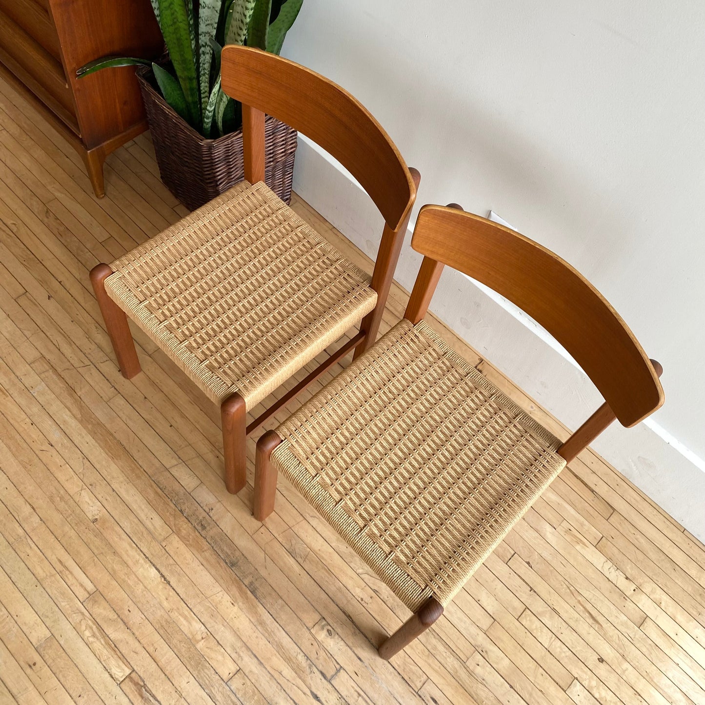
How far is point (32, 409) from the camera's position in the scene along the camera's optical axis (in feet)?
4.91

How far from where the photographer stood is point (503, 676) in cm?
134

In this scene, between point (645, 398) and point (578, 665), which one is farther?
point (578, 665)

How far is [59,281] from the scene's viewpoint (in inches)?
65.7

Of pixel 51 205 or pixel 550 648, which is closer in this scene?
pixel 550 648

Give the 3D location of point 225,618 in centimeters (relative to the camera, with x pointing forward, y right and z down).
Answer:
(132, -27, 57)

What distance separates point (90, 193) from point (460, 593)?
1486 millimetres

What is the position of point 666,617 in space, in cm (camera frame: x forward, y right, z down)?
(143, 72, 61)

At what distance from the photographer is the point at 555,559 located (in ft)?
4.84

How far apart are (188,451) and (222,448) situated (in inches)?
3.1

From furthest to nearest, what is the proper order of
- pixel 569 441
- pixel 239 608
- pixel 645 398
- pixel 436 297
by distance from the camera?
pixel 436 297, pixel 239 608, pixel 569 441, pixel 645 398

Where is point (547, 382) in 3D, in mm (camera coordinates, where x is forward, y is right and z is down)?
(1578, 495, 77)

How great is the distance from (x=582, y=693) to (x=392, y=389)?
31.4 inches

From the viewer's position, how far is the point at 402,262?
1.70 meters

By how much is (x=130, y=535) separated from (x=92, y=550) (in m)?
0.08

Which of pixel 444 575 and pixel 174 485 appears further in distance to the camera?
pixel 174 485

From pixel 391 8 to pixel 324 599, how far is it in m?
1.25

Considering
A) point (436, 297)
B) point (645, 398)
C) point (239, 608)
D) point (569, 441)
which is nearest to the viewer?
point (645, 398)

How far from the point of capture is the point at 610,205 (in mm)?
1168

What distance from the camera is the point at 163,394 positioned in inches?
61.2

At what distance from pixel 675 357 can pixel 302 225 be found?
0.82 meters

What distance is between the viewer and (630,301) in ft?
4.17

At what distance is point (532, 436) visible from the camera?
1.17 m
